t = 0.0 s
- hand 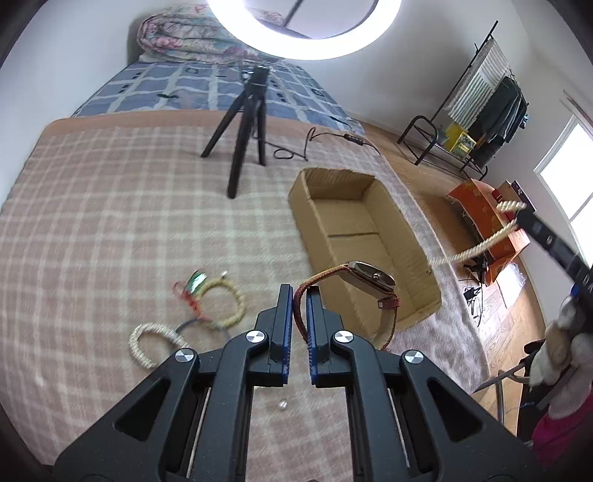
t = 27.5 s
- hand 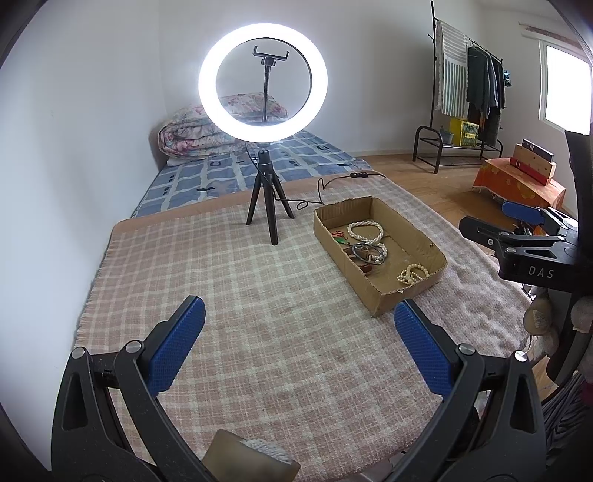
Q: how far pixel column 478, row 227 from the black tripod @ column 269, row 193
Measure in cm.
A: 41.5 cm
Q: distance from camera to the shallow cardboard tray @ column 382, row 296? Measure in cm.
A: 30.8 cm
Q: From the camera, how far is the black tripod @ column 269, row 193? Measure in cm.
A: 49.0 cm
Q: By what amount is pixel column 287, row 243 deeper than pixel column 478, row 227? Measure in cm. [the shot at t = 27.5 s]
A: 36.9 cm
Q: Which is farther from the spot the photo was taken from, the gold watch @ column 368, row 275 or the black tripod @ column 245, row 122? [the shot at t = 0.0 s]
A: The black tripod
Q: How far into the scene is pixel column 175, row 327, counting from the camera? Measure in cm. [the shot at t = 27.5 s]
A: 7.4 cm
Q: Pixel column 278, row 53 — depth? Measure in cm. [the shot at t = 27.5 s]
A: 34.6 cm
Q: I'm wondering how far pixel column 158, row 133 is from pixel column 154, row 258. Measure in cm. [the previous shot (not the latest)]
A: 28.8 cm
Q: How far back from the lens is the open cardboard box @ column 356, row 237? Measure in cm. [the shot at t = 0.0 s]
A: 37.7 cm
